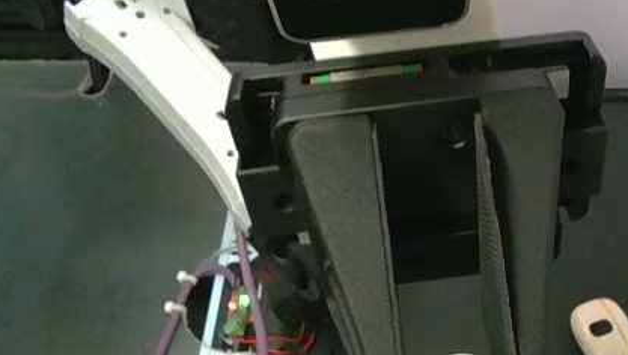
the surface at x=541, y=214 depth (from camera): 6 in
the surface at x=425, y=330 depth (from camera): 21 in
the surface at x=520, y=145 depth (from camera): 6 in
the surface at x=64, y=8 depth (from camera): 18 in
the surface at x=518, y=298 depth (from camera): 6 in
